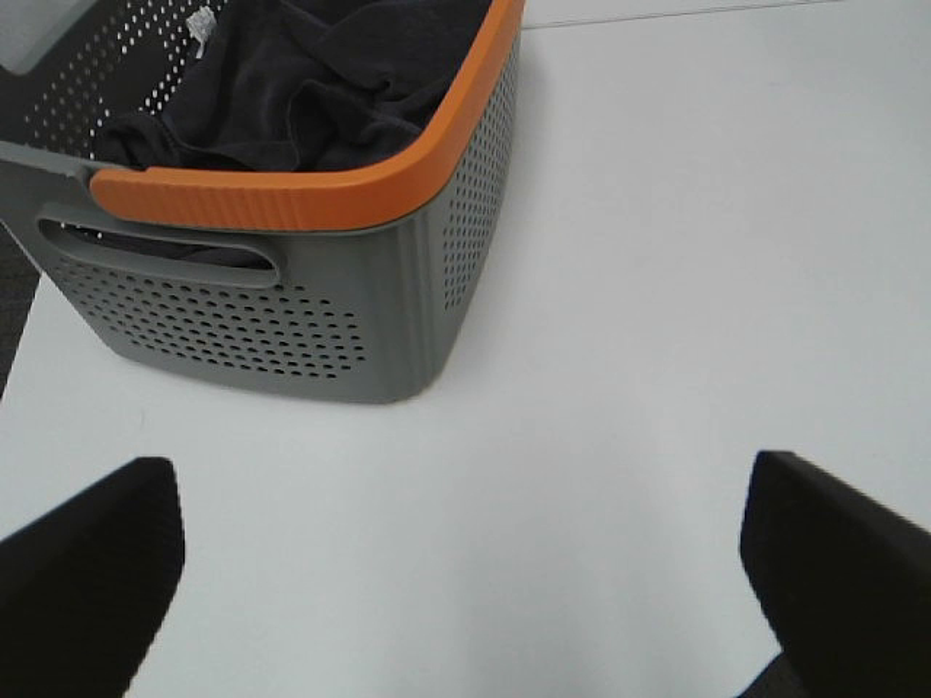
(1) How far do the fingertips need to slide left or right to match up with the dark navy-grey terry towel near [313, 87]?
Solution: 3.6in to the left
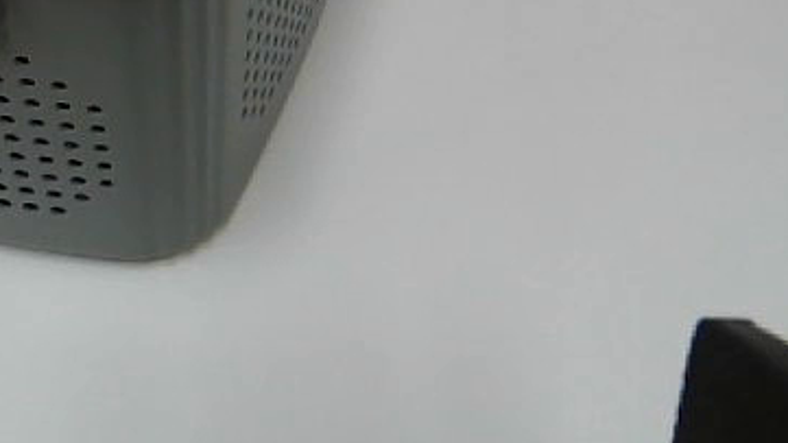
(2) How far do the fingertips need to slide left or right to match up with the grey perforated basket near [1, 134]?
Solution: 3.3in to the left
